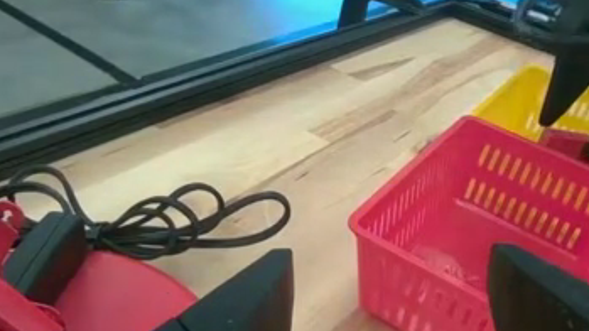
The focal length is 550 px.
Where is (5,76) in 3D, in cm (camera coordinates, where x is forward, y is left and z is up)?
(229.4, 114.6, 35.4)

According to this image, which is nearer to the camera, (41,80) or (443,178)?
(443,178)

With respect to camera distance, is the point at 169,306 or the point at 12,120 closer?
the point at 169,306

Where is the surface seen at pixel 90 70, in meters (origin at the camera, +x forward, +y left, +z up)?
(2.440, 0.870, 0.410)

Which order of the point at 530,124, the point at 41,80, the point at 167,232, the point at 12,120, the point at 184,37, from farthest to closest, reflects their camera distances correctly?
the point at 184,37 → the point at 41,80 → the point at 12,120 → the point at 530,124 → the point at 167,232

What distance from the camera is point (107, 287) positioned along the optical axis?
23.7 centimetres

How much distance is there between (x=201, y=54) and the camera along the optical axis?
2754 millimetres

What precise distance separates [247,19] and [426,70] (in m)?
2.794

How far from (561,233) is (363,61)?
0.291 meters

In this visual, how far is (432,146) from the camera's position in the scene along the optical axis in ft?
1.014

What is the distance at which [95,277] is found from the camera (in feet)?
0.787

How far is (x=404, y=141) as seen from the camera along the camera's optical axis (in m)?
0.431

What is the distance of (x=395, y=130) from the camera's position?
0.443 m

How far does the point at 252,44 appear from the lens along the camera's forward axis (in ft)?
9.610

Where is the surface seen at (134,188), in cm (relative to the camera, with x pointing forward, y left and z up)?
(34.0, 9.6, -1.4)

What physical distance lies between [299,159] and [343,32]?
0.245 meters

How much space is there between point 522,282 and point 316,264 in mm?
221

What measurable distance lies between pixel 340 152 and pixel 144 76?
2223mm

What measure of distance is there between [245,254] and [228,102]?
0.581 feet

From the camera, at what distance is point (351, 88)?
1.646 ft

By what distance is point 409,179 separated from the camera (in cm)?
28.9

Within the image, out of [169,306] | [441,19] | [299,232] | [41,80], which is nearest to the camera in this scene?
[169,306]

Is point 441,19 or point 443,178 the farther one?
point 441,19
